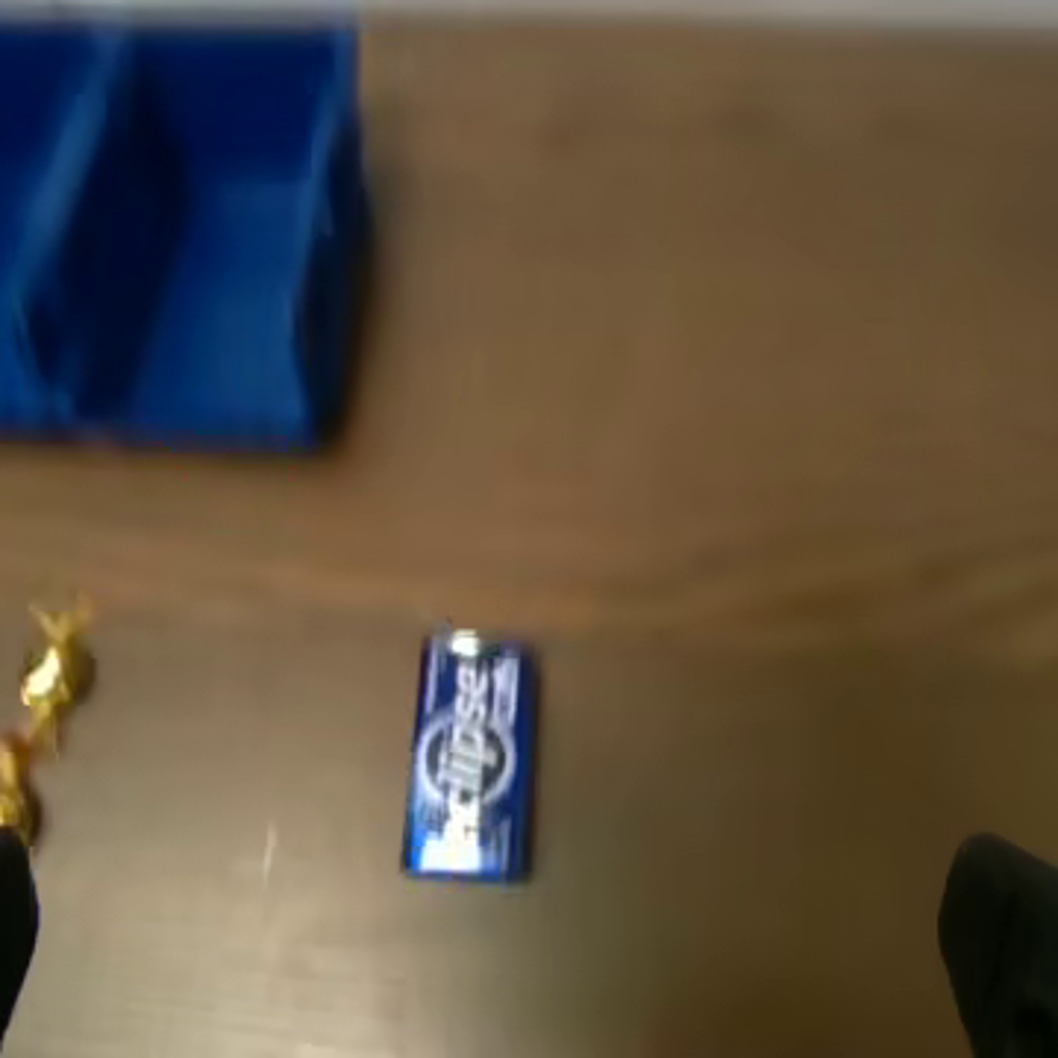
width (the blue wrapper @ [471, 783]): 4 cm
the blue wrapper @ [471, 783] len: 8 cm
depth reading for the blue wrapper @ [471, 783]: 31 cm
